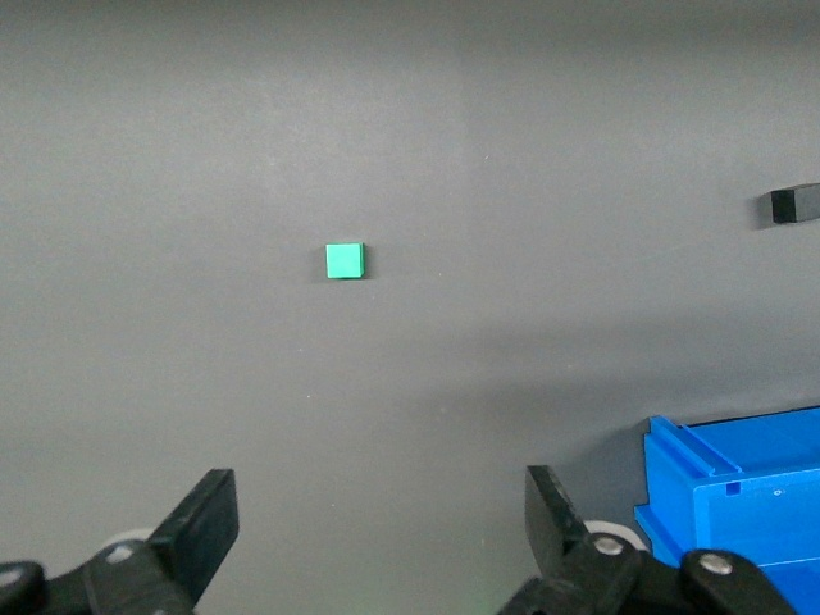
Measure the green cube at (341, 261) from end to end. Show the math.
Actual size ~ 3.9 cm
Endpoints: (327, 261), (363, 261)
Apparent size = 363 - 327 = 36 px
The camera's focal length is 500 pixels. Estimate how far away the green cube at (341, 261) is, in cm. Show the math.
Depth = focal length * actual size / apparent size = 500 * 3.9 / 36 = 54.2 cm
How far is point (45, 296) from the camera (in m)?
0.569
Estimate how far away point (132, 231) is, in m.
0.553
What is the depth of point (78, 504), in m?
0.620
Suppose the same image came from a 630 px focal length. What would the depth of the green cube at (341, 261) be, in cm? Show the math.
Depth = focal length * actual size / apparent size = 630 * 3.9 / 36 = 68.2 cm
